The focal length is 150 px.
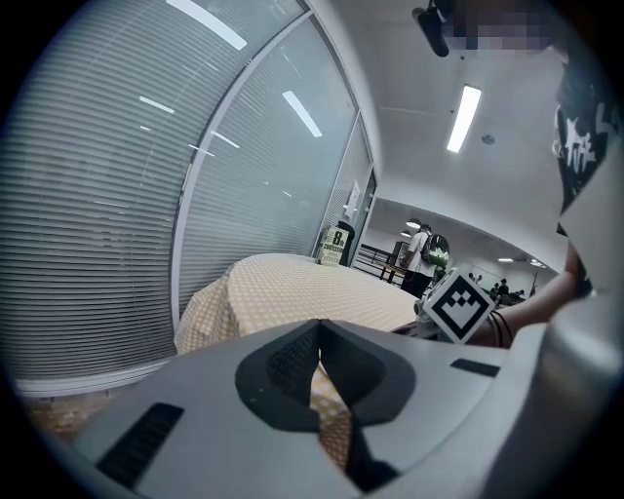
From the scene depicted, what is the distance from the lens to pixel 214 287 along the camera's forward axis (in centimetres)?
53.2

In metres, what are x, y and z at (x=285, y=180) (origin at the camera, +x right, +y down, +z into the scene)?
(-0.175, -0.414, 0.839)

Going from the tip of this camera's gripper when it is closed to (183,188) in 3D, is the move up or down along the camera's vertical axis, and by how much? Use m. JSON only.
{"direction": "up", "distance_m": 0.274}

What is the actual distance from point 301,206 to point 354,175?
104.9 cm

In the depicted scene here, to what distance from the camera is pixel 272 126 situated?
61.1 cm

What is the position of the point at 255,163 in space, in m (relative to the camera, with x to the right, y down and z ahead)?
(-0.283, -0.418, 0.632)

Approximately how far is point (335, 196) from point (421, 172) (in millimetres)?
2688

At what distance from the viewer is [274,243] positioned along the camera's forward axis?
0.947m

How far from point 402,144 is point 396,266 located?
2678 mm

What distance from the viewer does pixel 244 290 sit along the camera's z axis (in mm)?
341

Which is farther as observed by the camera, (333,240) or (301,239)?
(301,239)

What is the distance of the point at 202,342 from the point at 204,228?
0.450 m

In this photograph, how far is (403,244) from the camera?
2262mm

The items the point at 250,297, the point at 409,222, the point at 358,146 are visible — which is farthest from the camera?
the point at 409,222

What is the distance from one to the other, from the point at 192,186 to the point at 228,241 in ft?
0.990

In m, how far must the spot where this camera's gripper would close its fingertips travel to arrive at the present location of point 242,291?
0.294

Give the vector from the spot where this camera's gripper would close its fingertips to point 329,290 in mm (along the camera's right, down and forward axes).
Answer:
(47, 100, 410)

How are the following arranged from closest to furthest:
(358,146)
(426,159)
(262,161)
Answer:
(262,161) < (358,146) < (426,159)

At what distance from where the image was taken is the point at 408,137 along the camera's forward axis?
2320mm

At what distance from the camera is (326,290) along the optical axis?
0.511m

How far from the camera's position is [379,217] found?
4.781m

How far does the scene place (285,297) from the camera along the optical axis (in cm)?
37.8

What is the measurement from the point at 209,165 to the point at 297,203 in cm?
62.4

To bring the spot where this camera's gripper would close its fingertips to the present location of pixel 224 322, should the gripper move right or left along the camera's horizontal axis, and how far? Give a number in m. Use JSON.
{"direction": "left", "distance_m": 0.215}

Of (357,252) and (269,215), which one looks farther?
(357,252)

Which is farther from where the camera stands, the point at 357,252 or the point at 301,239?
the point at 357,252

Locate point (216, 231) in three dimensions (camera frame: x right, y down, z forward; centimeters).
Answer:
(-43.8, -7.8, 59.4)
